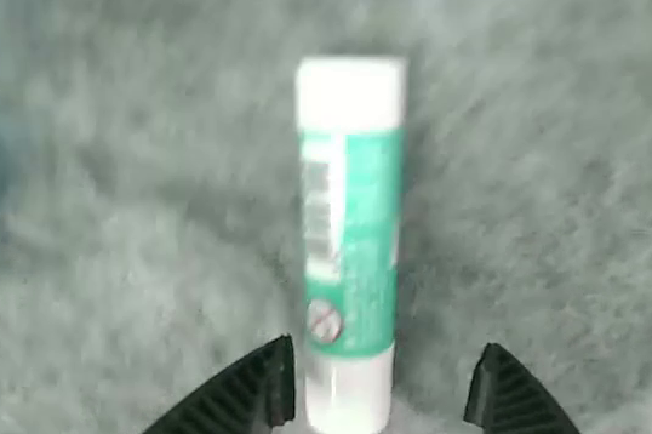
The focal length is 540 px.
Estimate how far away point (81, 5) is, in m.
0.11
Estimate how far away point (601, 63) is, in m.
0.11
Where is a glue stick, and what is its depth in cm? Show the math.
Position in the image: (349, 246)
Edges: (304, 249), (398, 249)
Size in pixels = 398 − 304 = 94 px
Actual size ≈ 2.0 cm
Distance from the camera = focal length × actual size ÷ size in pixels = 540 × 2.0 ÷ 94 = 11.5 cm
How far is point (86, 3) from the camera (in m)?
0.11
